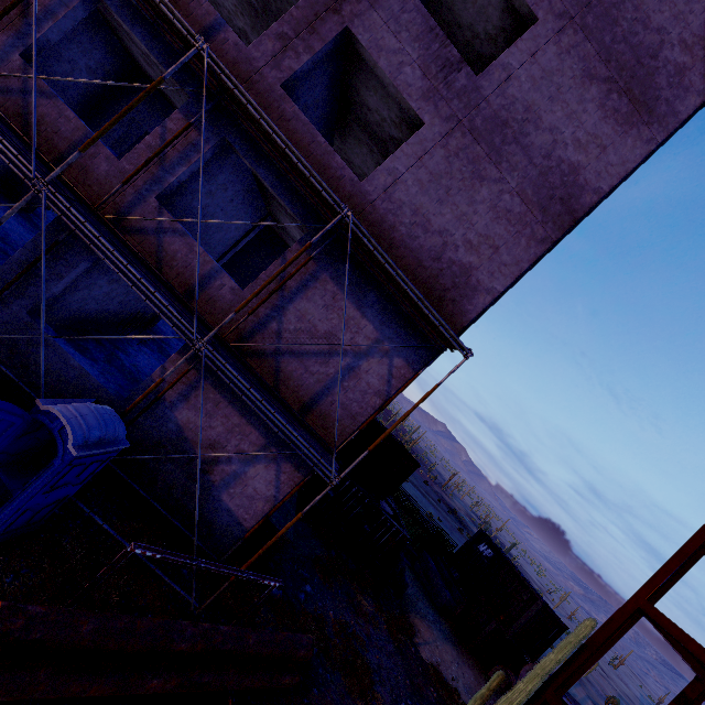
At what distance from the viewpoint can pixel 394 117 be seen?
413 inches

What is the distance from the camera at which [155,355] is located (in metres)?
14.9

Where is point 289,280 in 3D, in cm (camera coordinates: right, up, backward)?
(-158, 180, -880)

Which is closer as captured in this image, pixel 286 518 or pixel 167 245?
pixel 167 245

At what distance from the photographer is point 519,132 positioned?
9164 mm

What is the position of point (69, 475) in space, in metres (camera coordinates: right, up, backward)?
(-4.64, -2.02, -5.79)

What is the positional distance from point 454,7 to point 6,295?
14.9 metres

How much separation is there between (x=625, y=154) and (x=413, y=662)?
1902 cm

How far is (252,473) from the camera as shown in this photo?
908 cm

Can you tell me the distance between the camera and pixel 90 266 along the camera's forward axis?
933 cm

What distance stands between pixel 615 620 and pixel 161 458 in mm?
14378

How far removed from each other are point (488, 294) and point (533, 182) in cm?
317

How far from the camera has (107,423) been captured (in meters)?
6.14

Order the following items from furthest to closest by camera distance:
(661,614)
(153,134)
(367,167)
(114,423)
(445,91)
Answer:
(367,167) → (661,614) → (445,91) → (153,134) → (114,423)

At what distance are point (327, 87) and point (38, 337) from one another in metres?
10.7

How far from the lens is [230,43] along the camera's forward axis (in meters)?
8.23

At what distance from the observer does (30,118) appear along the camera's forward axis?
25.9 feet

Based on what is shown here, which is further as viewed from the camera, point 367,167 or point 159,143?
point 367,167

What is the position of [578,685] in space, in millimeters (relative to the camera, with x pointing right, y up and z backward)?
(36364, -53528, -56625)

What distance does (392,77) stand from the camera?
8.70 meters

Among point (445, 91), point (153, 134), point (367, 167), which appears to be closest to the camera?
point (153, 134)

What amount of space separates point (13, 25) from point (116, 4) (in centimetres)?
222

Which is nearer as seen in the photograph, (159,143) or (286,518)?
(159,143)
